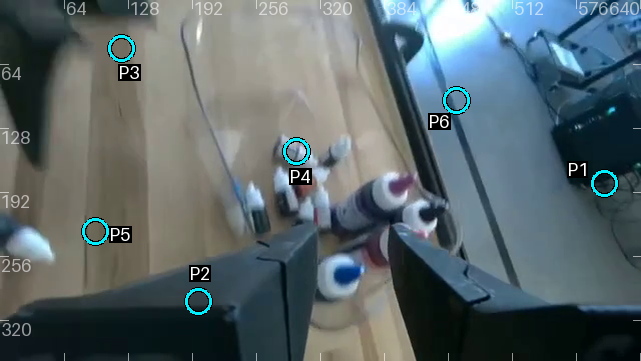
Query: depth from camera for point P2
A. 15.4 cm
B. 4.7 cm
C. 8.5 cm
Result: B
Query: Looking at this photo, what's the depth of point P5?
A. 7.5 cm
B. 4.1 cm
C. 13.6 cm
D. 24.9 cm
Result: D
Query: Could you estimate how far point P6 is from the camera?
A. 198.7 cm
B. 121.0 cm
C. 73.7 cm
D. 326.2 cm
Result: A
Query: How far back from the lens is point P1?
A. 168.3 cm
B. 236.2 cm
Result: B
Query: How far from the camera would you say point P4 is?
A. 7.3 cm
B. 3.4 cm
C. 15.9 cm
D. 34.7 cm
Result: D
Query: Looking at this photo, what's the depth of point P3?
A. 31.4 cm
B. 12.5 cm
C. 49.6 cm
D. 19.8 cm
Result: A
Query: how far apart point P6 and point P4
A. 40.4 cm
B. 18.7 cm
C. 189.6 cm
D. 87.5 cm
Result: C
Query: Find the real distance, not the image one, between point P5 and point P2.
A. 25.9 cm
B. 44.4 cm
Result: A
